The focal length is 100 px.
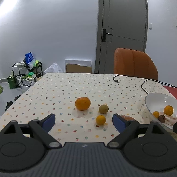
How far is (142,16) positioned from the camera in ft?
4.150

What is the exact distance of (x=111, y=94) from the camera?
1.261 ft

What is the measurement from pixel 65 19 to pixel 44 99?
162.3cm

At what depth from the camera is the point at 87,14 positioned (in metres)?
1.348

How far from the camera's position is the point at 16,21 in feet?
4.313

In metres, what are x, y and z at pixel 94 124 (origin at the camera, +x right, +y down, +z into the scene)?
(0.016, 0.092, 0.246)

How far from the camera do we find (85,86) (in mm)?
425

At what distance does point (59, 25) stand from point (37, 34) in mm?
447

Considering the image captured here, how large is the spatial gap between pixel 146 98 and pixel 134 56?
54.3 cm

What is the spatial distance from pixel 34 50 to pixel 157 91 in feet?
6.477

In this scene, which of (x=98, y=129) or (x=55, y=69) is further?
(x=55, y=69)

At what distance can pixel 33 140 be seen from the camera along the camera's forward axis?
0.056 m

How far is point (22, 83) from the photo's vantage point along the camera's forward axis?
1.503 meters

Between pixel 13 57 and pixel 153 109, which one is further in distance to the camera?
pixel 13 57

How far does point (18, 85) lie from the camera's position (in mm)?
1794

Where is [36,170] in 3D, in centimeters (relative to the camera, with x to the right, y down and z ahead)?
(-2.5, 4.0, 3.2)

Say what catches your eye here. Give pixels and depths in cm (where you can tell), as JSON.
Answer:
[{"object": "table", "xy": [58, 87], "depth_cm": 40.8}, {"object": "peeled citrus", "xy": [127, 117]}, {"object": "greenish fruit", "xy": [103, 108], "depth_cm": 27.7}]

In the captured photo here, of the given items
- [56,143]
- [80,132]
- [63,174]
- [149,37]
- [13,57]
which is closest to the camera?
[63,174]
